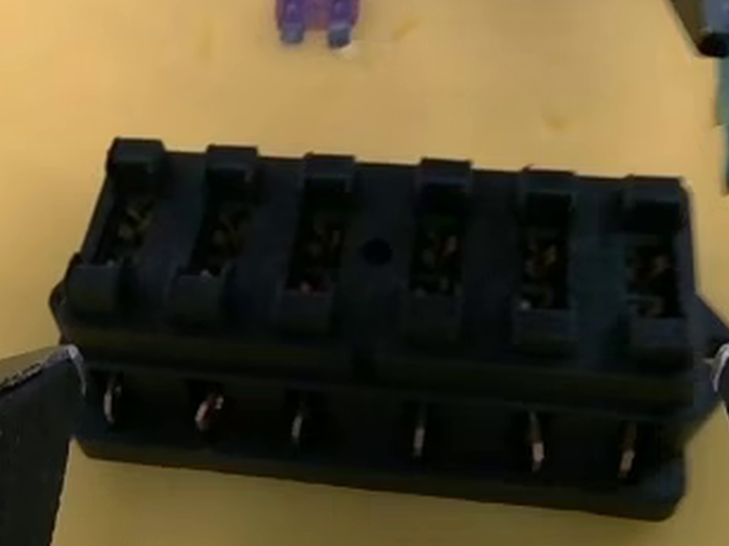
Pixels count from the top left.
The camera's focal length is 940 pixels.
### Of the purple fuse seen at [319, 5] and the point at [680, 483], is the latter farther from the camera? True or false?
False

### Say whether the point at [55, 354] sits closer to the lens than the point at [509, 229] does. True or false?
True

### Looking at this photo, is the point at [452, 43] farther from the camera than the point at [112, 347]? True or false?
True

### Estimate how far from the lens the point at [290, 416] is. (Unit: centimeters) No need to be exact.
Approx. 14 cm

